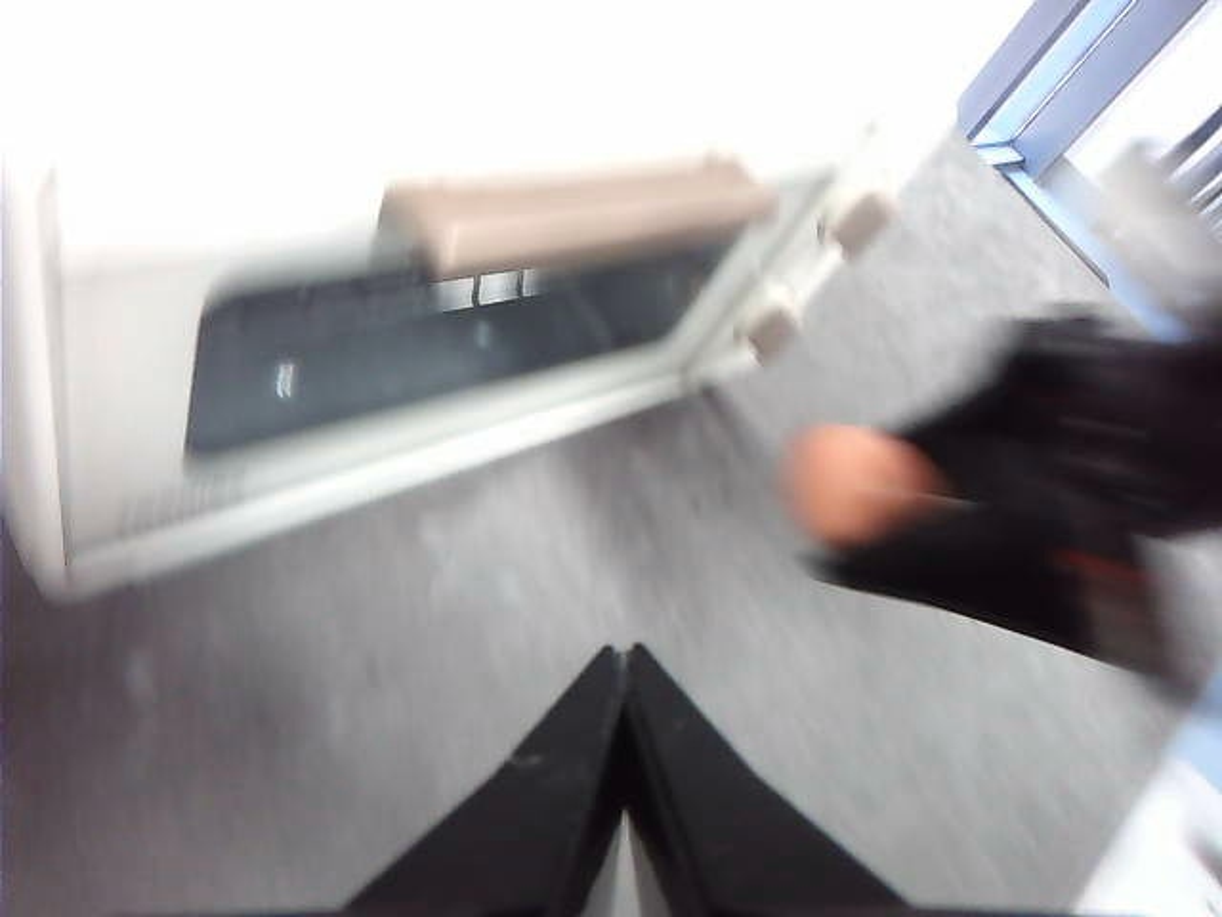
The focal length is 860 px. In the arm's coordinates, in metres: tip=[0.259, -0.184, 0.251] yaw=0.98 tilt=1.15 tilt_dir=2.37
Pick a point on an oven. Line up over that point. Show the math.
Oven: pixel (115, 383)
Going straight down, the gripper lands: below the image
Gap right in the image ≈ -0.108 m
Gap up in the image ≈ 0.105 m
Image right, in the arm's axes = (cos(yaw), sin(yaw)) = (cos(0.98), sin(0.98)) = (0.557, 0.830)
Image up, in the arm's axes = (-sin(yaw), cos(yaw)) = (-0.830, 0.557)
Move = gap right * image right + gap up * image up = -0.108 * (0.557, 0.830) + 0.105 * (-0.830, 0.557) = (-0.147, -0.031) m
Target = tip + move = (0.259, -0.184) + (-0.147, -0.031) = (0.112, -0.215) m
Distance to move = sqrt((-0.147)^2 + (-0.031)^2) = 0.150 m
Lined up before moving (within 0.02 m)? 0.150 >= 0.02, so no
